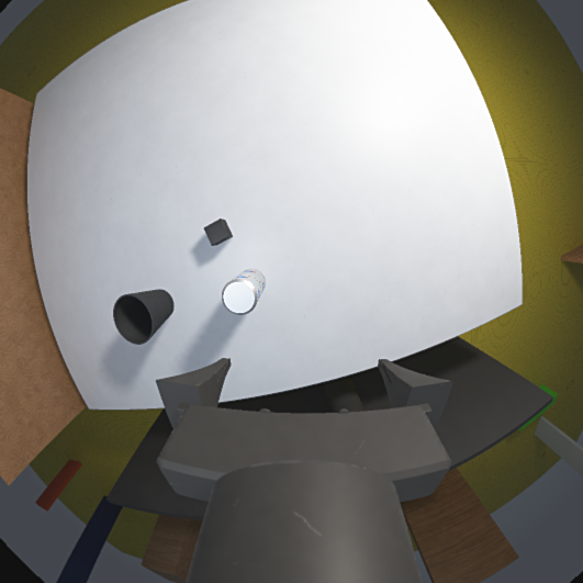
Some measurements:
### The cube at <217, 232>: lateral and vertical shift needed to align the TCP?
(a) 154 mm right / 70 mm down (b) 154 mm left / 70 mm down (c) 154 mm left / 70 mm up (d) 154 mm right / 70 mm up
c

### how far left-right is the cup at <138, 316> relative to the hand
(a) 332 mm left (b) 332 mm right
a

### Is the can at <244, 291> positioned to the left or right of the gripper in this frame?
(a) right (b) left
b

